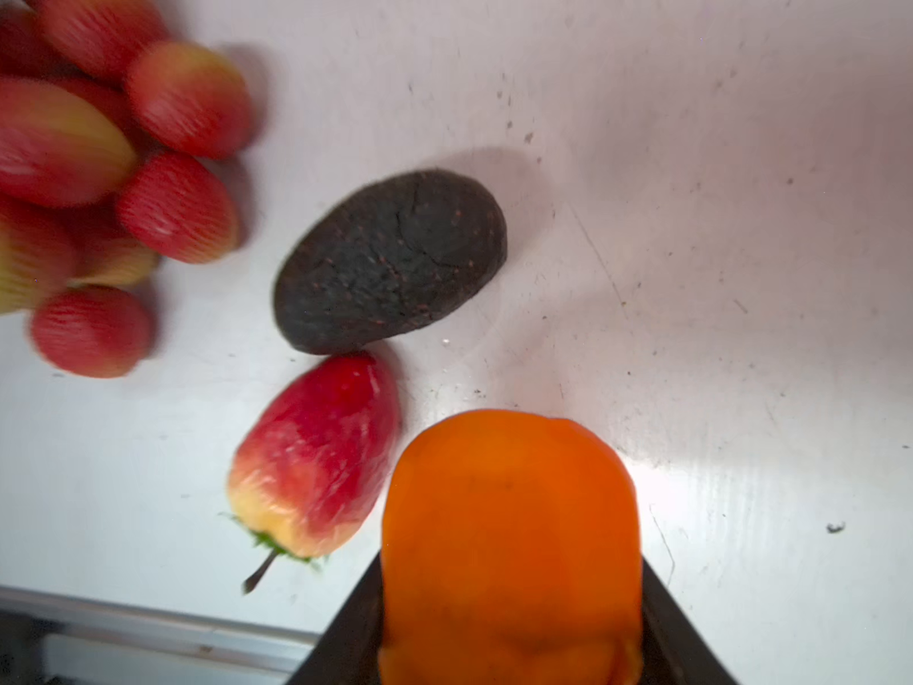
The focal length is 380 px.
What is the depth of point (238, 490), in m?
0.136
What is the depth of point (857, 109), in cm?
14.6
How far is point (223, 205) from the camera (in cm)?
16.1
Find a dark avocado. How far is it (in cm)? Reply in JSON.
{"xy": [407, 248], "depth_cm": 12.8}
